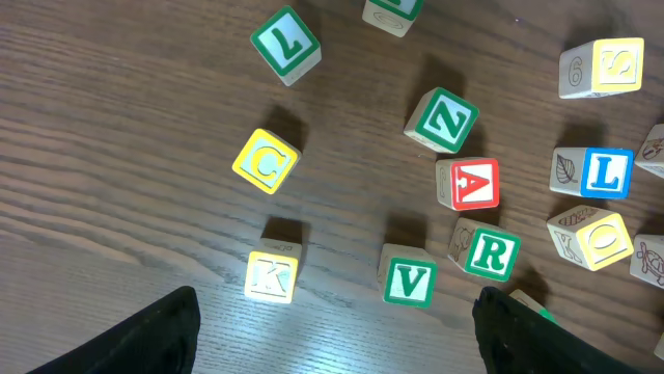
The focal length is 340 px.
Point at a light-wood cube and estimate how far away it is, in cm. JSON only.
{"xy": [586, 230], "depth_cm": 20.8}
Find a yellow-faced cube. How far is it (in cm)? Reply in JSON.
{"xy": [268, 157], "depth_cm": 19.9}
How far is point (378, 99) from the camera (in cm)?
22.6
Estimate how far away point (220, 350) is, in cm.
24.5
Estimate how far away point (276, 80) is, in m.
0.22
